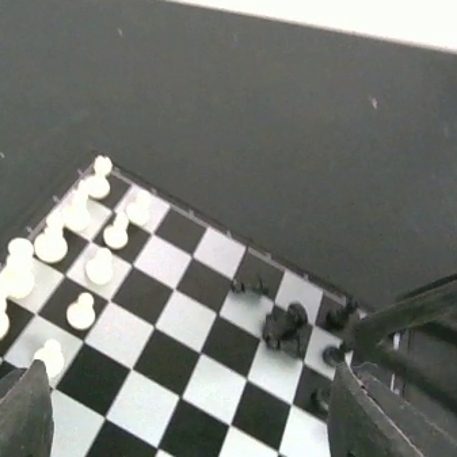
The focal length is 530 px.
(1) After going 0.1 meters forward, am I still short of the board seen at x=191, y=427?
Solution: yep
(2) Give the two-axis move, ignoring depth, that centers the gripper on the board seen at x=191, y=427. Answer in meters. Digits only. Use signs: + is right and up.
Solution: [-0.001, -0.161]
